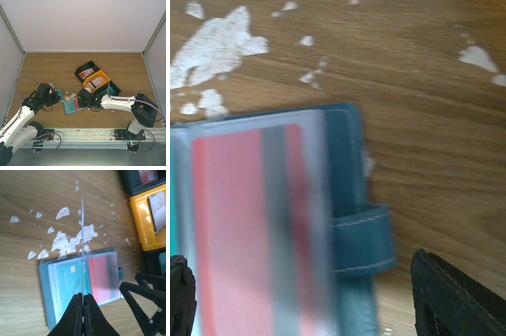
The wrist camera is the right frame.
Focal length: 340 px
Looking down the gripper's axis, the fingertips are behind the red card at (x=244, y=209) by 4 cm.
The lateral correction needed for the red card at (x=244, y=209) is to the left.
